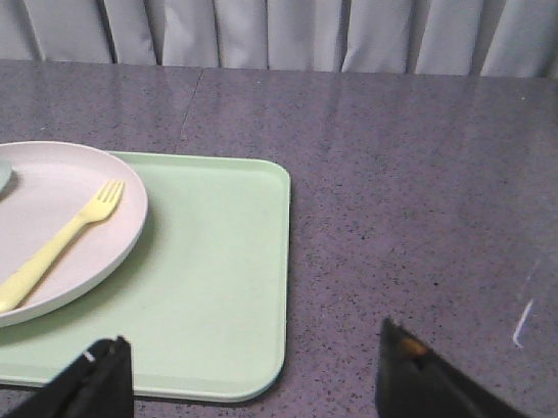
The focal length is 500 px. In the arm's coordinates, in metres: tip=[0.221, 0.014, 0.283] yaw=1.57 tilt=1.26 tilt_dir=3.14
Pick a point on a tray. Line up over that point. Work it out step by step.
Tray: at (196, 296)
Spot straight below the gripper: below the image
Gap right in the image ~ -0.041 m
Gap up in the image ~ 0.189 m
Image right, in the arm's axes = (cos(yaw), sin(yaw)) = (cos(1.57), sin(1.57)) = (0.001, 1.000)
Image up, in the arm's axes = (-sin(yaw), cos(yaw)) = (-1.000, 0.001)
Move = gap right * image right + gap up * image up = -0.041 * (0.001, 1.000) + 0.189 * (-1.000, 0.001) = (-0.189, -0.041) m
Target = tip + move = (0.221, 0.014) + (-0.189, -0.041) = (0.032, -0.027) m
Length of the move = sqrt((-0.189)**2 + (-0.041)**2) = 0.193 m
Lined up to begin with (within 0.02 m)? 0.193 >= 0.02, so no
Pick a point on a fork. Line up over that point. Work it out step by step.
Fork: at (12, 291)
Spot straight below the gripper: below the image
Gap right in the image ~ -0.169 m
Gap up in the image ~ 0.184 m
Image right, in the arm's axes = (cos(yaw), sin(yaw)) = (cos(1.57), sin(1.57)) = (0.001, 1.000)
Image up, in the arm's axes = (-sin(yaw), cos(yaw)) = (-1.000, 0.001)
Move = gap right * image right + gap up * image up = -0.169 * (0.001, 1.000) + 0.184 * (-1.000, 0.001) = (-0.184, -0.169) m
Target = tip + move = (0.221, 0.014) + (-0.184, -0.169) = (0.037, -0.155) m
Length of the move = sqrt((-0.184)**2 + (-0.169)**2) = 0.250 m
Lined up to begin with (within 0.02 m)? 0.250 >= 0.02, so no
